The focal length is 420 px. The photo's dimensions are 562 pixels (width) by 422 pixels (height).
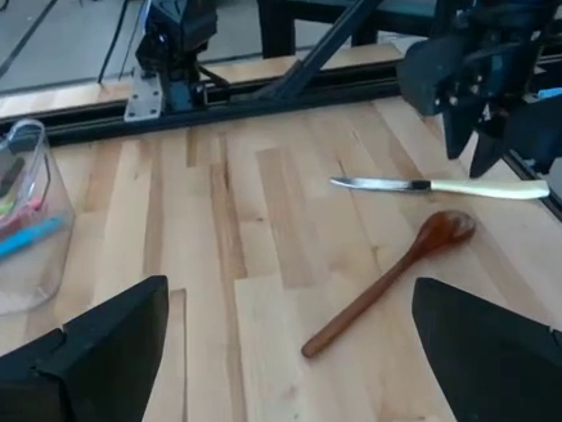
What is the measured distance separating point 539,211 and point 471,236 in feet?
0.265

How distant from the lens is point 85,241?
0.425 meters

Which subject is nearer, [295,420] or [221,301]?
[295,420]

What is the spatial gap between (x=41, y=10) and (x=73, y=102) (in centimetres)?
397.3

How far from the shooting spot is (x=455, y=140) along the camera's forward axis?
0.431 meters

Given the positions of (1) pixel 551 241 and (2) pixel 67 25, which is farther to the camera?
(2) pixel 67 25

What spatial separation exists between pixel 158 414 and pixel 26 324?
158 mm

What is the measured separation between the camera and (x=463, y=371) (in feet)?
0.286

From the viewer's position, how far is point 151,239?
16.60 inches

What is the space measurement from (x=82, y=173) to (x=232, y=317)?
298 mm

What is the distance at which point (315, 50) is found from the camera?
55.3cm

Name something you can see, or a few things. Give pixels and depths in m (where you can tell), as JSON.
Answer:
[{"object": "tub", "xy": [22, 218]}, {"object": "spoon", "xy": [387, 281], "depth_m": 0.368}]

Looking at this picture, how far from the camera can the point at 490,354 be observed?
7.9 cm

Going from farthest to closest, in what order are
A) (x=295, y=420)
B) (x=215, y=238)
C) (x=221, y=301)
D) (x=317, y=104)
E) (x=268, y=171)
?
(x=317, y=104) > (x=268, y=171) > (x=215, y=238) > (x=221, y=301) > (x=295, y=420)

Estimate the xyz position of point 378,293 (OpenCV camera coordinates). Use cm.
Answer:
(8.3, 7.1, 36.0)

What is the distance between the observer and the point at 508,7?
0.325 meters

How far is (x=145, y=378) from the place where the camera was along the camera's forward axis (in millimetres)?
88

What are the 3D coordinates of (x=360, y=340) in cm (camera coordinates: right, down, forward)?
(6.3, 10.2, 33.1)
